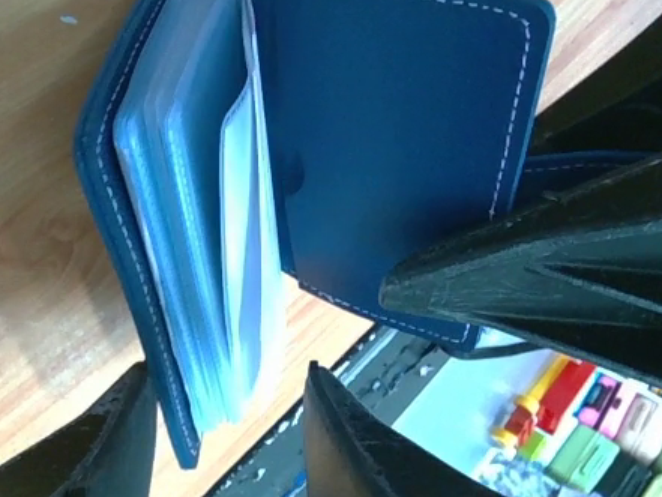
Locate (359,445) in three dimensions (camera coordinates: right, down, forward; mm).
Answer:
(4, 29, 96)

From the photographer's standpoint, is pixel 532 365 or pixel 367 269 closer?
pixel 367 269

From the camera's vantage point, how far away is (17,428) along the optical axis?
6.49 inches

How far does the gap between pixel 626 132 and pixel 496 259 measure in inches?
1.67

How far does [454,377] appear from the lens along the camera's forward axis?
0.52m

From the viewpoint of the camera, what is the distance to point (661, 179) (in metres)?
0.14

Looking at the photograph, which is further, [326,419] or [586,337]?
[586,337]

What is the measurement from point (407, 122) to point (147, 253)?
67 millimetres

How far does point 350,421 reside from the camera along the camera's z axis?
0.350 ft

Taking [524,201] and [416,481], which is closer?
[416,481]

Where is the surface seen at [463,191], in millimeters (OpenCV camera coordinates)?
(30, -13, 161)

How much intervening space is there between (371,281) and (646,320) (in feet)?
0.22

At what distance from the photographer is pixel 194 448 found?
0.529 ft

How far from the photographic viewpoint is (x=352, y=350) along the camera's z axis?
1.103ft

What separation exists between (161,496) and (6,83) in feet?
0.58

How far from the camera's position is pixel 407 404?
0.44 metres

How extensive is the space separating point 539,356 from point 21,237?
73.1 centimetres

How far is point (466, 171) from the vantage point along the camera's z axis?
15.7cm

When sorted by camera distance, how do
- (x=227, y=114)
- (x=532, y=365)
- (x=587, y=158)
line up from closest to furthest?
(x=227, y=114) < (x=587, y=158) < (x=532, y=365)

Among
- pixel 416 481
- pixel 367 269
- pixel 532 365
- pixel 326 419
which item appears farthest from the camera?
pixel 532 365

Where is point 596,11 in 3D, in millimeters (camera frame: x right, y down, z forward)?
(145, -131, 395)

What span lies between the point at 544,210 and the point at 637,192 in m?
0.02

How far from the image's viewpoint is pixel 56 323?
0.16 m
